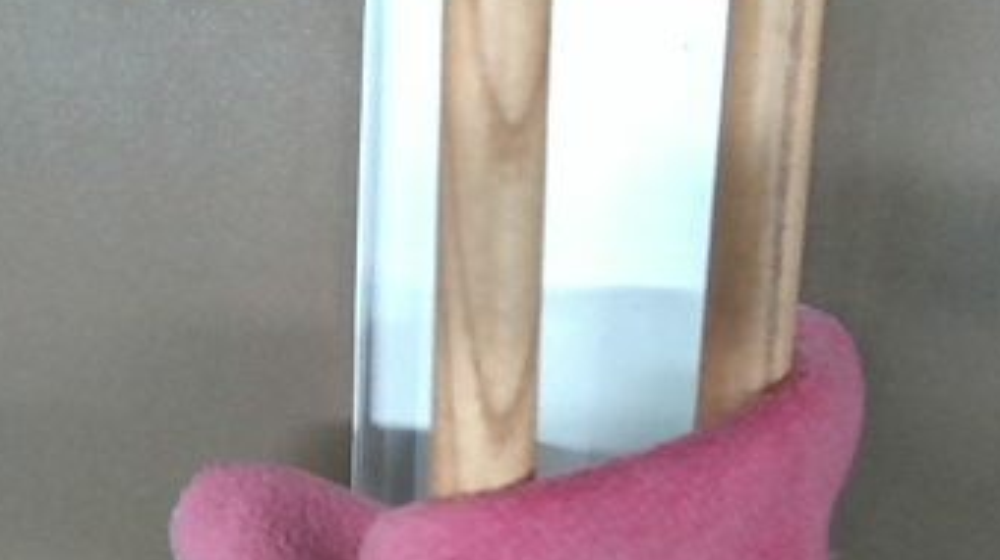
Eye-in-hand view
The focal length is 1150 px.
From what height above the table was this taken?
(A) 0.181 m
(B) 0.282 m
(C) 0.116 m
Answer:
(B) 0.282 m
